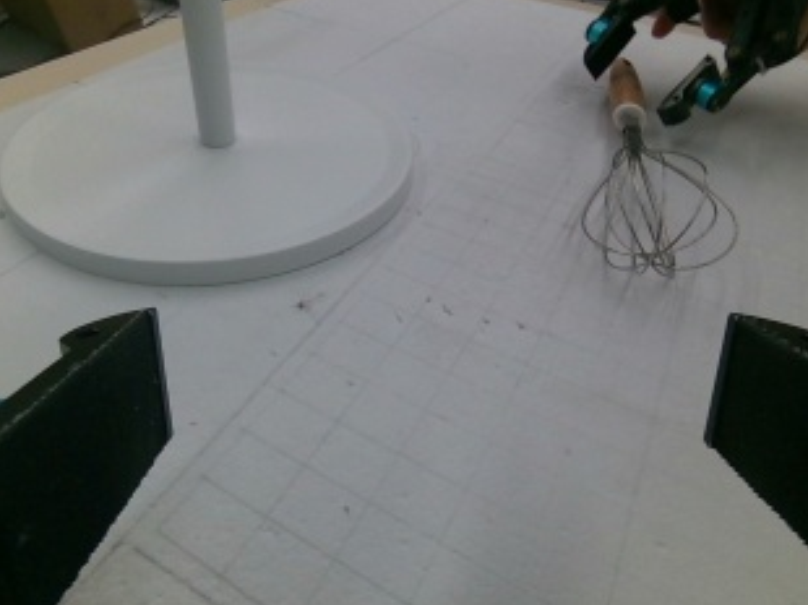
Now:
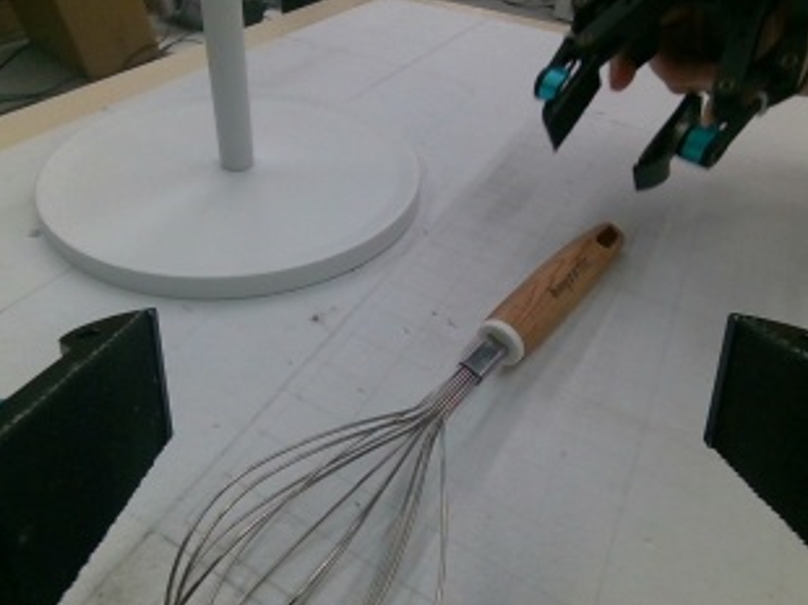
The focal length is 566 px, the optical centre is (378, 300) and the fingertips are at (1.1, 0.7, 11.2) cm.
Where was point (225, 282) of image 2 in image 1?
[203, 268]
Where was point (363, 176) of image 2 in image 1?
[352, 152]
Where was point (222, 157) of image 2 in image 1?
[201, 133]
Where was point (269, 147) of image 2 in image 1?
[251, 122]
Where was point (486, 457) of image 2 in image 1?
[485, 456]
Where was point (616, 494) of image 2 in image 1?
[625, 494]
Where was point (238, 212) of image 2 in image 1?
[217, 192]
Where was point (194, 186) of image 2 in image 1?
[170, 164]
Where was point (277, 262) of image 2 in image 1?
[259, 245]
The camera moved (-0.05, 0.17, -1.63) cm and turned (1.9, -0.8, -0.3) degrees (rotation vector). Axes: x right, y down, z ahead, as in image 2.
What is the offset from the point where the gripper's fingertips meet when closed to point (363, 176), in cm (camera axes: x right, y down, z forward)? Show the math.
Same point in image 1: (352, 152)
Lens distortion: small
With the camera's turn undone = (352, 152) rotated by (-1.9, 0.8, 0.3) degrees = (361, 172)
Disparity in y = 172 - 176 = -4 px, too small to triangulate
Estimated depth ≈ 32.0 cm
Right of the camera = (x - centre x) · depth / focal length = (363 - 378) · 32.0 / 566 = -0.8 cm
Down from the camera = (y - centre y) · depth / focal length = (176 - 300) · 32.0 / 566 = -7.0 cm
From the fingertips = (right, down, depth) - fingertips = (-0.8, -7.0, 32.0) - (1.1, 0.7, 11.2) = (-1.9, -7.7, 20.8) cm
Between the fingers? no
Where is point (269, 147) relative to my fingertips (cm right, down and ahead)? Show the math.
Same point in image 1: (251, 122)
Lens distortion: small
With the camera's turn undone = (251, 122) rotated by (-1.9, 0.8, 0.3) degrees = (261, 142)
Disparity in x = 261 - 269 = -8 px, too small to triangulate
Estimated depth ≈ 34.0 cm
Right of the camera = (x - centre x) · depth / focal length = (269 - 378) · 34.0 / 566 = -6.5 cm
Down from the camera = (y - centre y) · depth / focal length = (147 - 300) · 34.0 / 566 = -9.2 cm
From the fingertips = (right, down, depth) - fingertips = (-6.5, -9.2, 34.0) - (1.1, 0.7, 11.2) = (-7.6, -9.9, 22.8) cm
Between the fingers? no
